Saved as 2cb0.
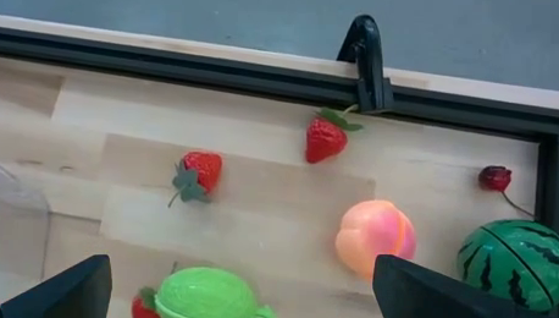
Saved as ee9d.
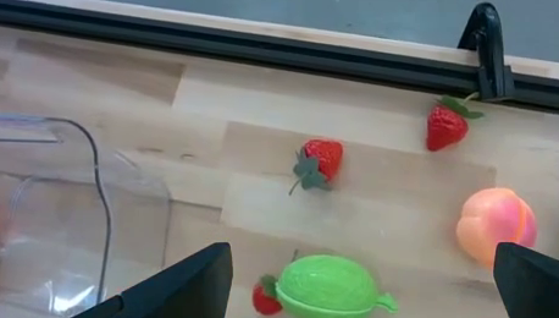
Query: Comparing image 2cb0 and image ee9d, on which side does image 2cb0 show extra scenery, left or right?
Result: right
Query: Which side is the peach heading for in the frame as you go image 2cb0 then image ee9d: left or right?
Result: right
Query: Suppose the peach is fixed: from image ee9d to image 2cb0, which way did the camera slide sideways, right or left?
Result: right
